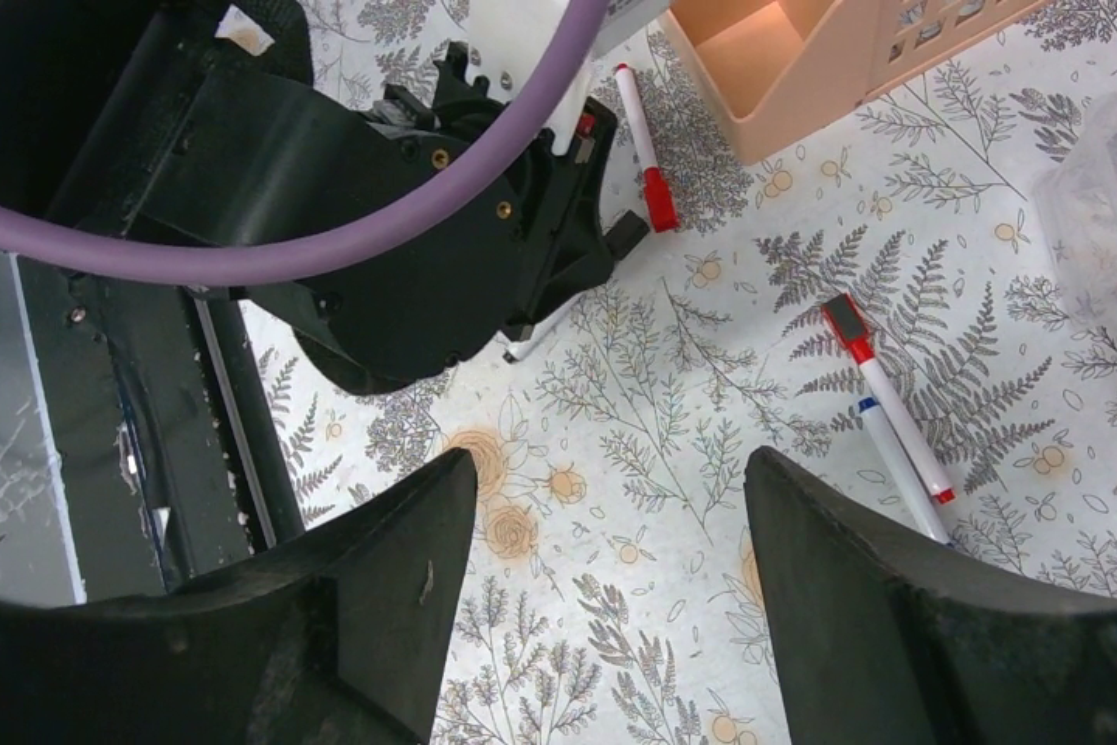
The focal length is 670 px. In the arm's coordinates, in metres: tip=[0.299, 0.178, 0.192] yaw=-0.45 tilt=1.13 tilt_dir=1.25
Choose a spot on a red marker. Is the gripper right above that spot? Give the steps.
Red marker: at (663, 216)
Spot straight below the gripper: (716, 505)
Offset right in the image ≈ -0.021 m
Offset up in the image ≈ 0.149 m
Image right, in the arm's axes = (cos(yaw), sin(yaw)) = (cos(-0.45), sin(-0.45)) = (0.900, -0.435)
Image up, in the arm's axes = (-sin(yaw), cos(yaw)) = (0.435, 0.900)
Move = offset right × image right + offset up × image up = -0.021 × (0.900, -0.435) + 0.149 × (0.435, 0.900) = (0.046, 0.143) m
New position = tip + move = (0.299, 0.178) + (0.046, 0.143) = (0.345, 0.321) m
Distance to move = √(0.046² + 0.143²) = 0.150 m
Lined up (within 0.02 m)? 0.150 ≥ 0.02, so no
